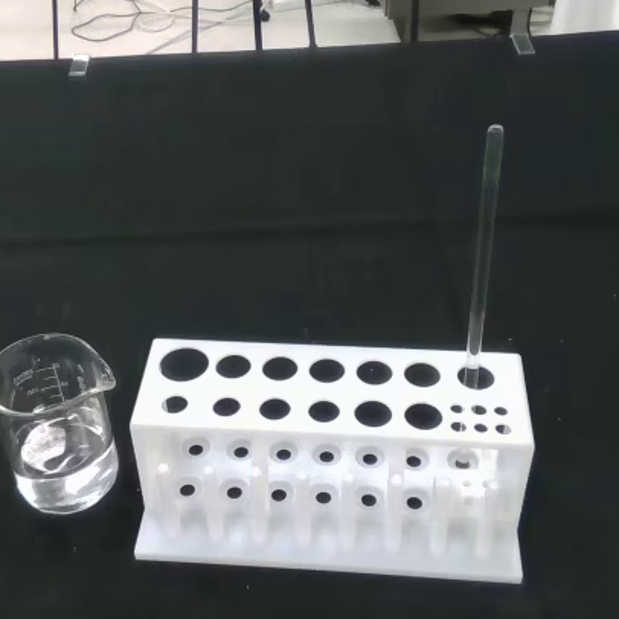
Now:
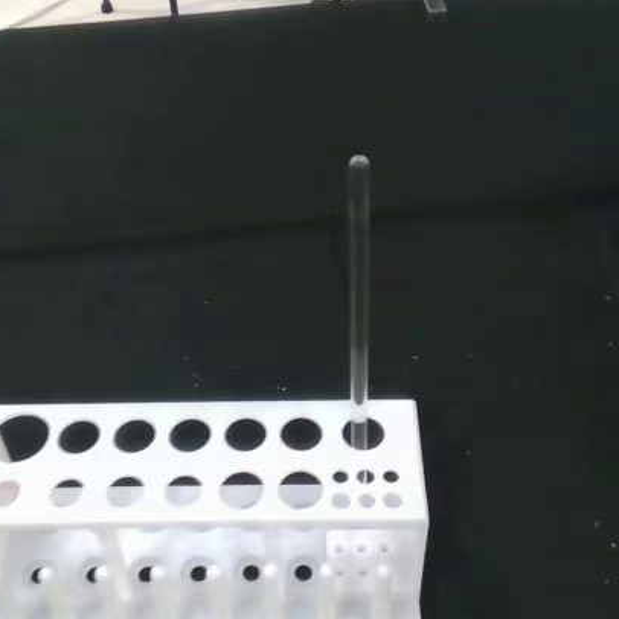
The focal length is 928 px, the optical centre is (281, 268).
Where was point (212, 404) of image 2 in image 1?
[345, 348]
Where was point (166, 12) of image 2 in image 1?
hidden
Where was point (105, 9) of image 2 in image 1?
hidden
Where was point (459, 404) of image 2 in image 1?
[550, 379]
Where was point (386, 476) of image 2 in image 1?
[497, 410]
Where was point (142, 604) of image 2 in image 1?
[276, 516]
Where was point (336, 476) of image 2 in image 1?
[453, 408]
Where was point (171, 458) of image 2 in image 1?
[312, 386]
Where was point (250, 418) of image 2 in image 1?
[378, 361]
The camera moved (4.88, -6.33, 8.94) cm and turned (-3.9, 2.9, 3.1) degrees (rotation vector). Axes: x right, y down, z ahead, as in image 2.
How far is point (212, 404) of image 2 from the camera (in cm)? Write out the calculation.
In image 1: (345, 348)
Lens distortion: small
Without the rotation = (345, 348) rotated by (3.9, -2.9, -3.1) degrees = (300, 282)
Shift in y = 282 − 404 = -122 px
Pixels from centre = 282 − 268 = 14 px
Depth = (focal length × move down − pixels from centre × move ahead) / shift = (928 × (-6.33) − 14 × 8.94) / (-122) = (-5874.24 − 125.16) / (-122) = -5999.4 / (-122) = 49.2 cm
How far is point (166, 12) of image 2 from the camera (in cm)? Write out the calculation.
In image 1: hidden, so can't triangulate
Estimated depth ≈ 242.5 cm
